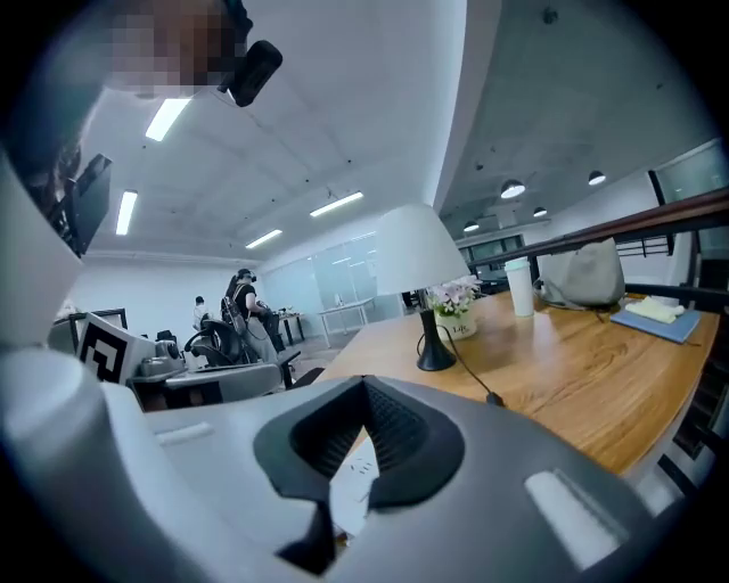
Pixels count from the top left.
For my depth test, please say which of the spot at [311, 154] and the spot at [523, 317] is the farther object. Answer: The spot at [311, 154]
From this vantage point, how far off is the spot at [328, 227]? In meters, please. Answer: Around 4.84 meters
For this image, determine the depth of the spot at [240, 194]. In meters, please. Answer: Around 3.00 meters
